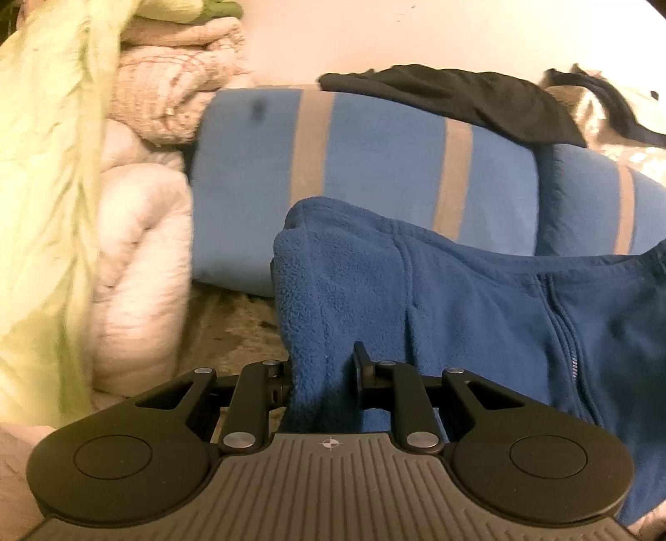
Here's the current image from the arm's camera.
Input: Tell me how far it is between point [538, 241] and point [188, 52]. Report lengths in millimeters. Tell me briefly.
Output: Around 643 millimeters.
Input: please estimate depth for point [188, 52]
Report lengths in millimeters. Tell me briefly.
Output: 345 millimeters.
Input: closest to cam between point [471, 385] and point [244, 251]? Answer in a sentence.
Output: It looks like point [471, 385] is nearer.
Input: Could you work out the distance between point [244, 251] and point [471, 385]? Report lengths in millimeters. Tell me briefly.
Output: Best guess: 378 millimeters.
